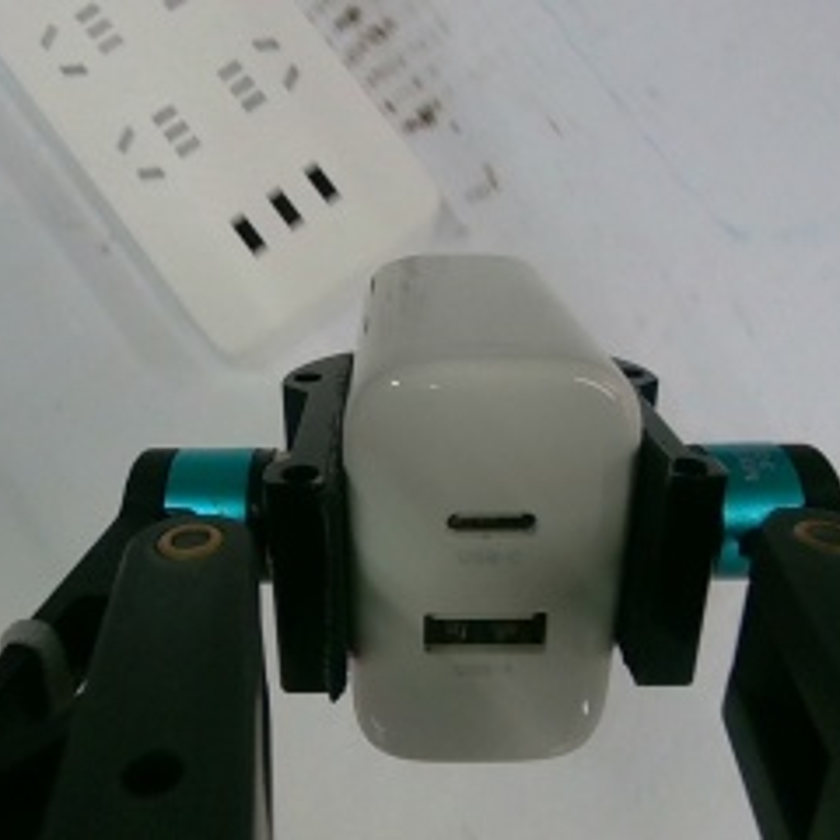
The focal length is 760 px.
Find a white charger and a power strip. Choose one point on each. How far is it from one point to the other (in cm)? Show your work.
White charger: at (495, 411), depth ≈ 8.2 cm
Power strip: at (243, 159), depth ≈ 23.4 cm
Offset across the image ≈ 9.7 cm
Depth offset = 23.4 - 8.2 = 15.2 cm
Distance = √(offset across the image² + depth offset²) = √(9.7² + 15.2²) = 18.0 cm
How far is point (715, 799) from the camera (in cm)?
25.1
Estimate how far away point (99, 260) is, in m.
0.26
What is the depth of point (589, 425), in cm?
8.3
